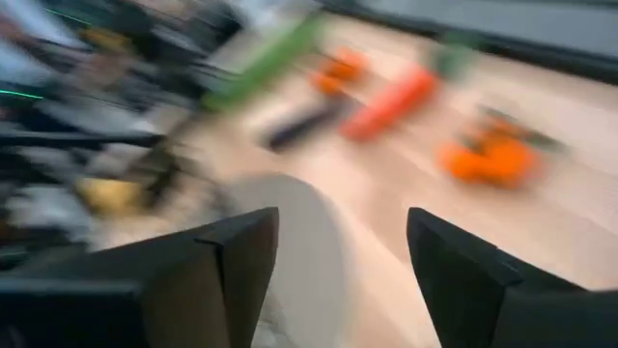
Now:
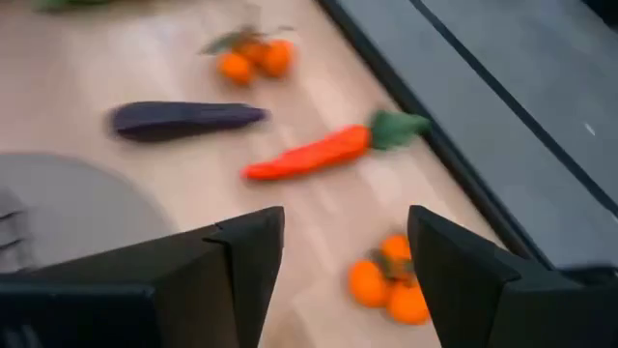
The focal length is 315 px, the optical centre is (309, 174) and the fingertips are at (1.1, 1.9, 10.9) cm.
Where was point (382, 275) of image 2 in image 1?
[470, 151]
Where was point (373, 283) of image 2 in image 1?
[463, 157]
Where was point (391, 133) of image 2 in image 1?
[457, 65]
